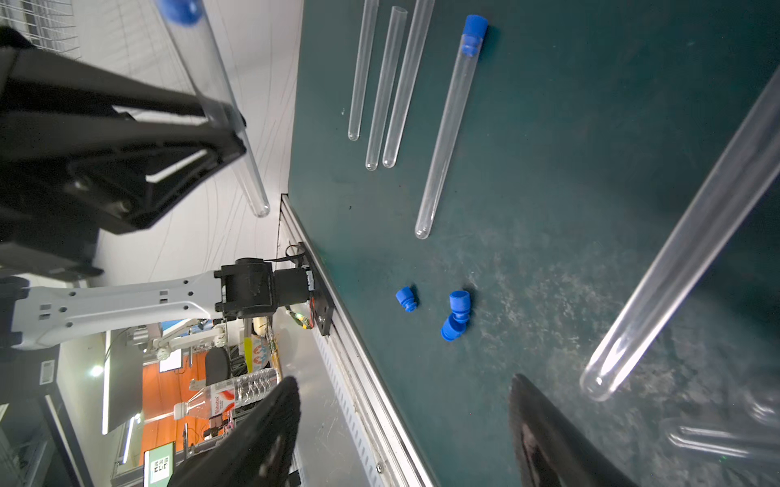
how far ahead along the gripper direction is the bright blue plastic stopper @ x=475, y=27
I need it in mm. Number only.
178
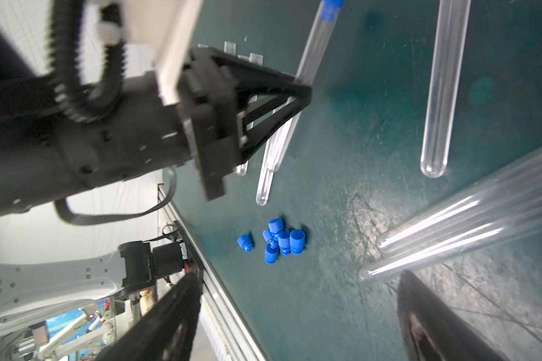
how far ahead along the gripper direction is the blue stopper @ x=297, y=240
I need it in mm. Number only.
117
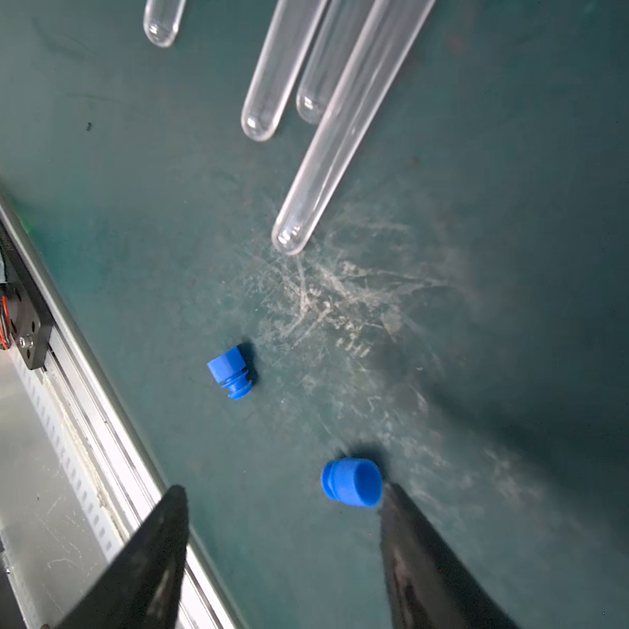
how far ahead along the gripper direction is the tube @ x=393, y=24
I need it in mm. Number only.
69
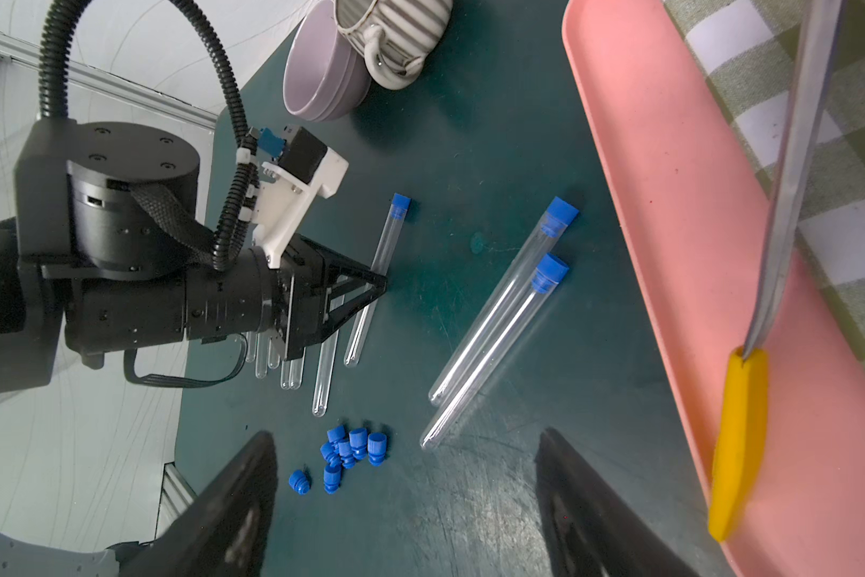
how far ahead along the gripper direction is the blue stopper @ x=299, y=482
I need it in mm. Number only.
168
